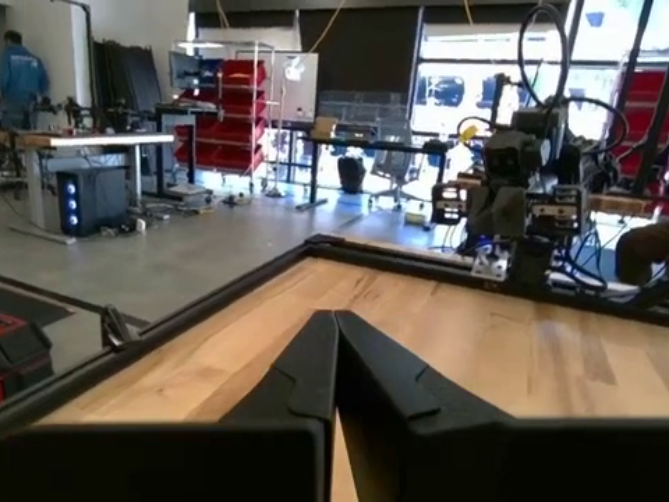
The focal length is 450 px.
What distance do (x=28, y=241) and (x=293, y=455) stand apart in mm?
3870

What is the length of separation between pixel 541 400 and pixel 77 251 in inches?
131.28

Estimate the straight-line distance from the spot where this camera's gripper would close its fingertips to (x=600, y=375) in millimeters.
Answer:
488

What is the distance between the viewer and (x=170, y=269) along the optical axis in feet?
9.545

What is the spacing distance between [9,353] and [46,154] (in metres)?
2.612

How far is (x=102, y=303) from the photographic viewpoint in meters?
2.343

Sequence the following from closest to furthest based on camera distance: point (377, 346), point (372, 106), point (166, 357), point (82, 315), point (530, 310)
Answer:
1. point (377, 346)
2. point (166, 357)
3. point (530, 310)
4. point (82, 315)
5. point (372, 106)

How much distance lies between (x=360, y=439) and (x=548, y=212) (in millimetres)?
531

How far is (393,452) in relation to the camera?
6.5 cm

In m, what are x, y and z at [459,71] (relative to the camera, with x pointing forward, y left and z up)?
(3.843, -1.027, 1.487)

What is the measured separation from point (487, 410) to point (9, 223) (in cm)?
440.2

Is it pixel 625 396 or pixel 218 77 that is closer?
pixel 625 396

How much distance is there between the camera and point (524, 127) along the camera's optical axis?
1.908 ft

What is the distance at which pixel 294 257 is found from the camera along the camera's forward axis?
76.8 centimetres

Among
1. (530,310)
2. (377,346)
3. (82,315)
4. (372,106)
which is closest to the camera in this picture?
(377,346)

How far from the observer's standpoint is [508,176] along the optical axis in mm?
571

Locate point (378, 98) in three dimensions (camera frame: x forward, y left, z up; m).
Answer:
(3.990, -0.374, 1.330)

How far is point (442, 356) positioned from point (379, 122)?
373.9 cm

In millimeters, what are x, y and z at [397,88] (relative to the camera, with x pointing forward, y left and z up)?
(3925, -534, 1388)

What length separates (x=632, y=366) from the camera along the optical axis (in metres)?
0.523

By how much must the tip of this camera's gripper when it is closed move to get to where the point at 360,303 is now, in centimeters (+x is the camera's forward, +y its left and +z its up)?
(51.8, -3.3, -5.2)

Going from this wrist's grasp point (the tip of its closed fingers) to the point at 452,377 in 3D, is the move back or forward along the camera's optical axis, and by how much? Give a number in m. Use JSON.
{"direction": "forward", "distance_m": 0.355}

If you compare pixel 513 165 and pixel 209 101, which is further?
pixel 209 101

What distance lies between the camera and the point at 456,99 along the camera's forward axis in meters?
3.903

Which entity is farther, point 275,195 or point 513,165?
point 275,195

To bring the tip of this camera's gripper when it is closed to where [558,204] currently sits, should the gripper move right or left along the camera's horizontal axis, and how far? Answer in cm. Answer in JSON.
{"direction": "right", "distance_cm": 25.3}

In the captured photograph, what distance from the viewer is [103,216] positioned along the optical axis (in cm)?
350.1
